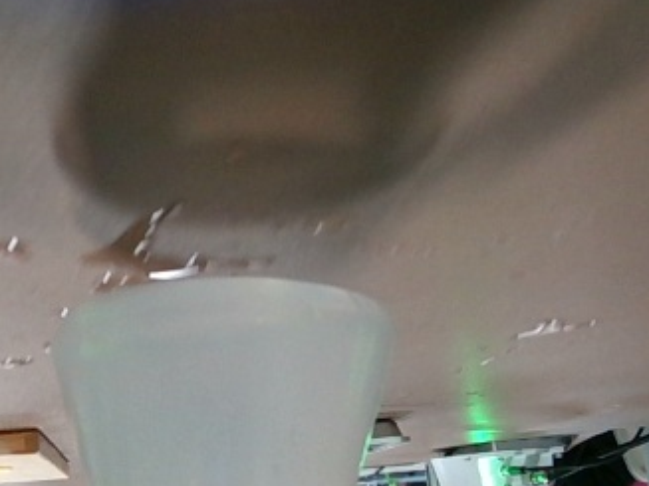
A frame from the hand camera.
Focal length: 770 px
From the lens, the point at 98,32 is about 105 mm away.
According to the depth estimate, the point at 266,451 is 124 mm from the camera.
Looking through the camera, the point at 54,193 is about 151 mm away.
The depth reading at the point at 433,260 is 221 mm.
